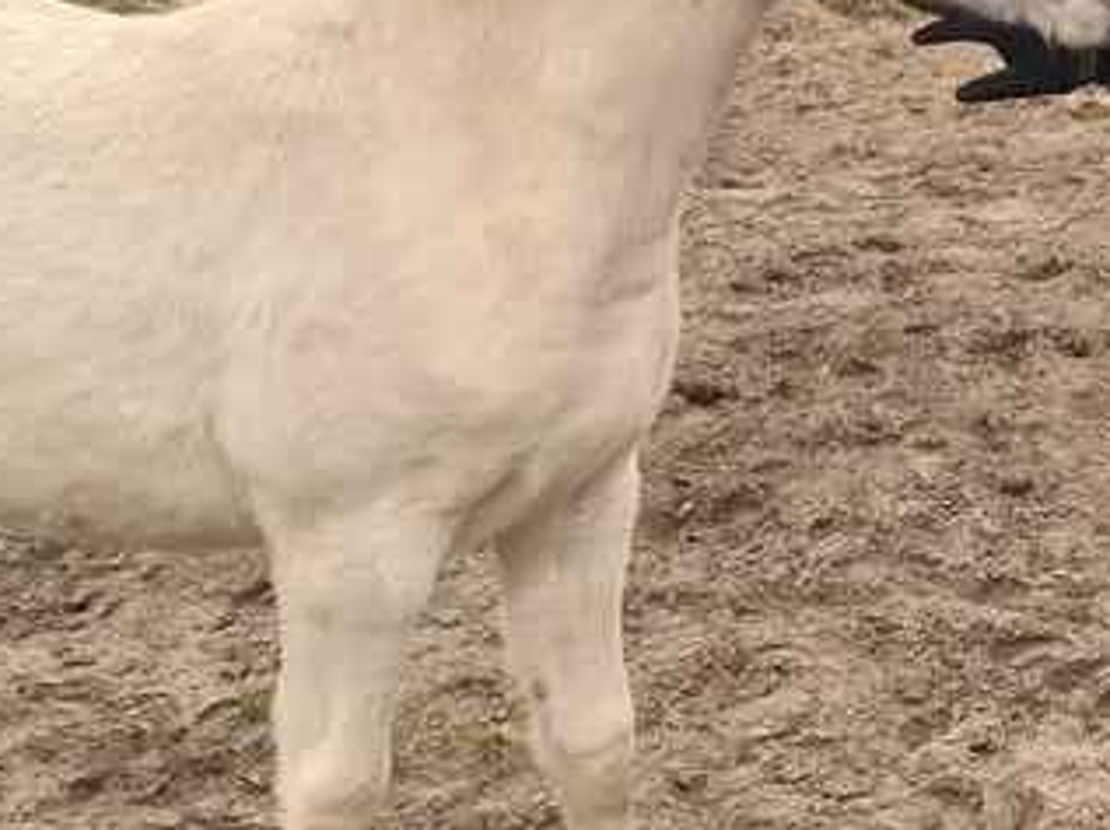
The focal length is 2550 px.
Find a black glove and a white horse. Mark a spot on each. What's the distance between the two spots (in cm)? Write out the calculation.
Black glove: at (1013, 54), depth ≈ 224.5 cm
White horse: at (488, 194), depth ≈ 221.2 cm
Gap across the image ≈ 47.6 cm
Depth gap = 224.5 - 221.2 = 3.3 cm
Total distance = √(gap across the image² + depth gap²) = √(47.6² + 3.3²) = 47.7 cm
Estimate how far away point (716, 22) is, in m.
2.24
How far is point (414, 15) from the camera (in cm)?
227.0
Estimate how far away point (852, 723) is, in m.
3.15
